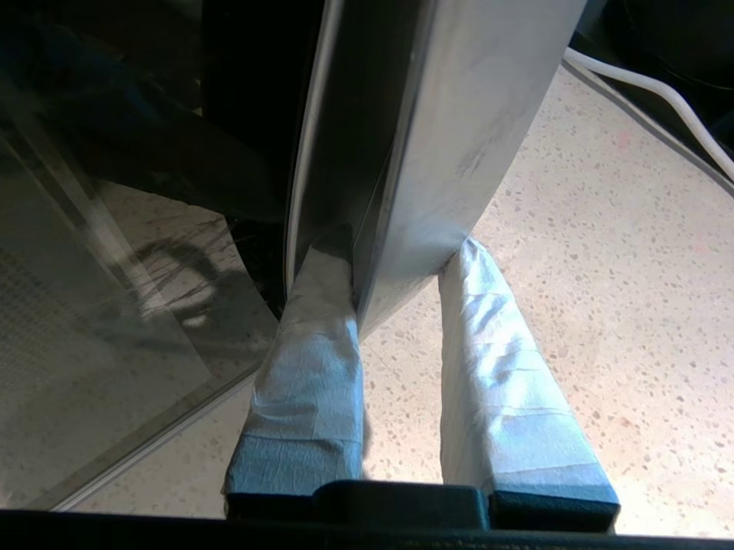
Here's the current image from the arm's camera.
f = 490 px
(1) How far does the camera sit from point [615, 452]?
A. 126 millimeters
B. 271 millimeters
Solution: B
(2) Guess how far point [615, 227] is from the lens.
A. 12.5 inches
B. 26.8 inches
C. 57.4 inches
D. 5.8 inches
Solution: A
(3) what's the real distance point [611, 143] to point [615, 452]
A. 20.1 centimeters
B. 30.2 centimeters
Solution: A
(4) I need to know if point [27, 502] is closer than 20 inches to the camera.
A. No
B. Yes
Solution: B
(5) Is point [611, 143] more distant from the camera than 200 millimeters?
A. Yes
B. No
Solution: A
